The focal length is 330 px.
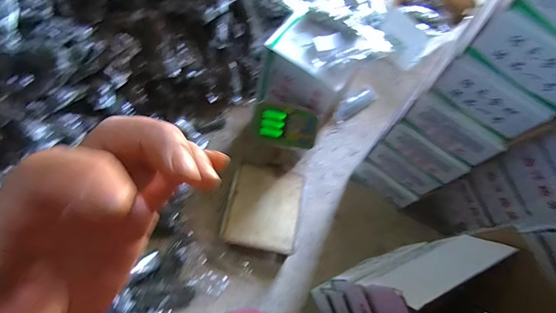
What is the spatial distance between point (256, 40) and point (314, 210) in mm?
795

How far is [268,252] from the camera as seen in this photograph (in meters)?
1.311

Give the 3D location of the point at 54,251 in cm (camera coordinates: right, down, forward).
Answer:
(-9.4, 3.9, 14.0)

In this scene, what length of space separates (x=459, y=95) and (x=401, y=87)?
0.944 meters

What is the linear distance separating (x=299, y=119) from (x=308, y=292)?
700 mm

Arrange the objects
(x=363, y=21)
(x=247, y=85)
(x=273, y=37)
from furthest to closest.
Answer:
(x=363, y=21), (x=247, y=85), (x=273, y=37)

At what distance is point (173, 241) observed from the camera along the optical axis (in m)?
1.284

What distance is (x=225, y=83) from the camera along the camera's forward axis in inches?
57.92

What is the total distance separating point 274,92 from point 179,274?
779mm

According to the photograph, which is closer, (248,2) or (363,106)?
(248,2)

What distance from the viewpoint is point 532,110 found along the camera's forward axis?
795 mm

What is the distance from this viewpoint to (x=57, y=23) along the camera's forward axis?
1022 mm

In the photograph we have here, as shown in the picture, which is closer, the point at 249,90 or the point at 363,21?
the point at 249,90

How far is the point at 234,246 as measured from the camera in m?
1.297

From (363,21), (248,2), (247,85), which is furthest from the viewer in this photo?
(363,21)

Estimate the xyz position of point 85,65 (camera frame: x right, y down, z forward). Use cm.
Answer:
(-67.1, -31.6, 114.3)

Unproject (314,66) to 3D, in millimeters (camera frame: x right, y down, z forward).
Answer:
(122, -297, 1067)

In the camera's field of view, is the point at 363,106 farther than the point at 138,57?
Yes

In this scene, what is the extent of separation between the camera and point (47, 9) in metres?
0.988

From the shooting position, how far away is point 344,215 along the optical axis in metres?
1.431

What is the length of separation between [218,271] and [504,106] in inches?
42.96

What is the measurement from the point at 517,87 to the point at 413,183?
0.564 meters

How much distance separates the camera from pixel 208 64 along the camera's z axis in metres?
1.422
